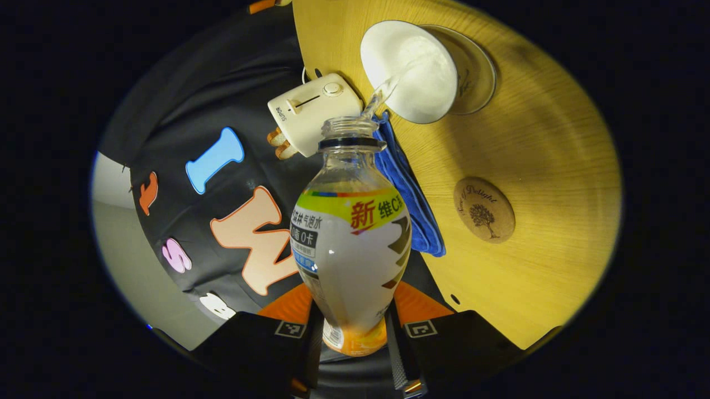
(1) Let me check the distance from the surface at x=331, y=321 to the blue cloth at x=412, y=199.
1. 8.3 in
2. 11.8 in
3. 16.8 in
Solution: 2. 11.8 in
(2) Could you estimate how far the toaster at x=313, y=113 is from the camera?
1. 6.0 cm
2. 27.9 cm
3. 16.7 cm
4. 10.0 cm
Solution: 2. 27.9 cm
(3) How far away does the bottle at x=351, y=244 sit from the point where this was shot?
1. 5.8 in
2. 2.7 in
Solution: 2. 2.7 in
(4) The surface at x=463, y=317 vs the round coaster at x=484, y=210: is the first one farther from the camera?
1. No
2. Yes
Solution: 1. No
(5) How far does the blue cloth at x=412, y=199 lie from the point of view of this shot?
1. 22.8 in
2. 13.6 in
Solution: 2. 13.6 in
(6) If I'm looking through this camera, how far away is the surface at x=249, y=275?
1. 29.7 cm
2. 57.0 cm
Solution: 2. 57.0 cm
